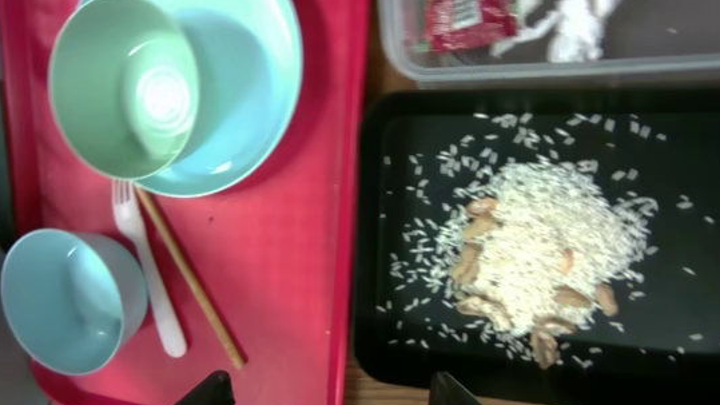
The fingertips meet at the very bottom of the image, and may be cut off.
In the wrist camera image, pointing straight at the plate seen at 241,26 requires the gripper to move up.
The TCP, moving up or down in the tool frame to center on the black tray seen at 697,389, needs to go 5.2 inches down.
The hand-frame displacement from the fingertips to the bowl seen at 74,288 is 9.1 inches to the left, 5.3 inches down and 10.1 inches forward.
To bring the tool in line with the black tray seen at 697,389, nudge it right.
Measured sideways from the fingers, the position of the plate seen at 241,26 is 2.5 inches to the left.
